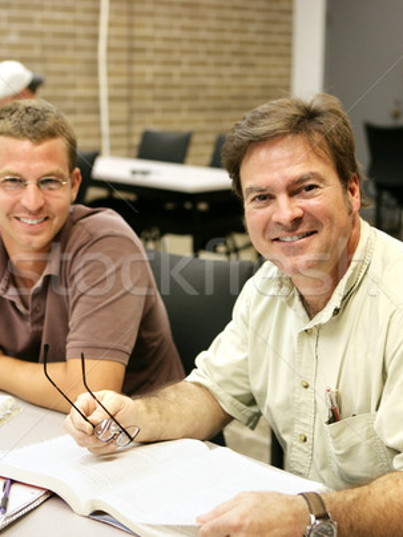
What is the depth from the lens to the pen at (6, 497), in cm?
113.1
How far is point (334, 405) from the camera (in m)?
1.28
